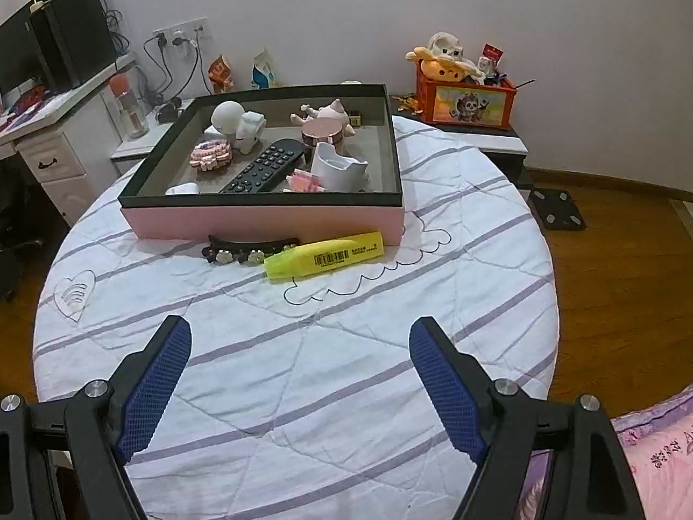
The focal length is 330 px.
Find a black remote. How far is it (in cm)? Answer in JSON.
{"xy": [263, 166], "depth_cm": 37.2}
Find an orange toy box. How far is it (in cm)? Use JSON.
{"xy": [466, 103], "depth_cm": 92.5}
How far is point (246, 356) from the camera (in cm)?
24.0
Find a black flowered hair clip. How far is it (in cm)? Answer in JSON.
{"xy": [251, 248], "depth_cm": 30.7}
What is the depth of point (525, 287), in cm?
23.8
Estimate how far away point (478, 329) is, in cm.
22.4
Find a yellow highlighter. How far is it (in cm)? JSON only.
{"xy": [325, 263], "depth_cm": 28.1}
